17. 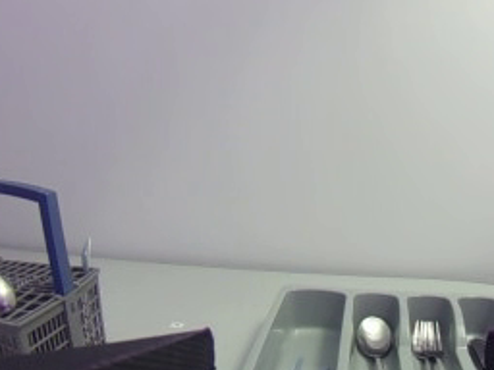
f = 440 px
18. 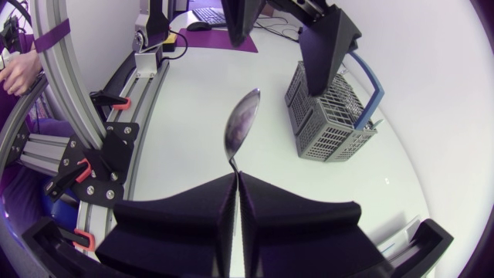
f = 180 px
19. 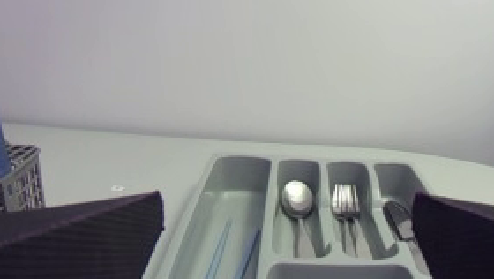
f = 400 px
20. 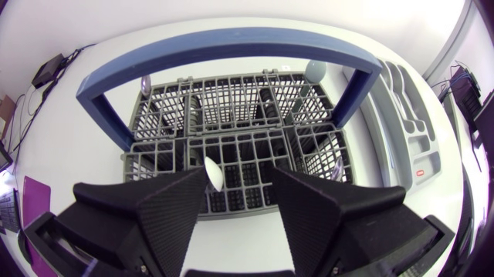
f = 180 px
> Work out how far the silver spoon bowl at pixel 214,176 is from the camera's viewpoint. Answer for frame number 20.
The silver spoon bowl at pixel 214,176 appears at a camera distance of 13cm.
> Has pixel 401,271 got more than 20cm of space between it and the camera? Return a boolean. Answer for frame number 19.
True
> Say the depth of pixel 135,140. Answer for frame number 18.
As far as I can tell, pixel 135,140 is 27cm from the camera.
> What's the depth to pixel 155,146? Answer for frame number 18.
The distance between the lens and pixel 155,146 is 31cm.
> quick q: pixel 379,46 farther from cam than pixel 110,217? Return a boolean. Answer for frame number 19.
True
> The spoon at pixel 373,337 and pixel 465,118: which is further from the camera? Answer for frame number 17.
Measured from the camera, the farther of the spoon at pixel 373,337 and pixel 465,118 is pixel 465,118.
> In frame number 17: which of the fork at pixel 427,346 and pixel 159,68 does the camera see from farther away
Ranking the fork at pixel 427,346 and pixel 159,68 by depth, the farther comes out as pixel 159,68.
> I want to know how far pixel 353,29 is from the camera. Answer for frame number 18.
Looking through the camera, pixel 353,29 is about 10cm away.
